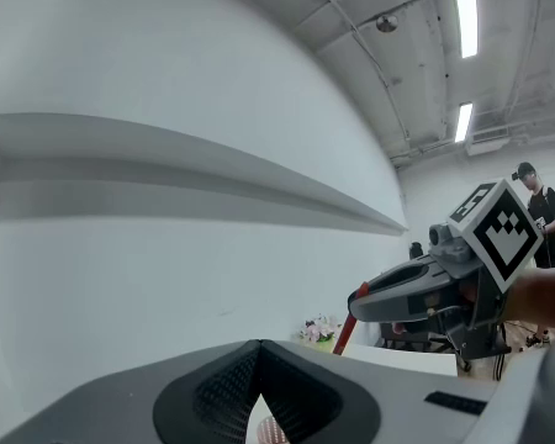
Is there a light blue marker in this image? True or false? false
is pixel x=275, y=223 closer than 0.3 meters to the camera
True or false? false
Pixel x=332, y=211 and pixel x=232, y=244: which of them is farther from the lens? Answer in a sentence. Pixel x=332, y=211, it's more distant.
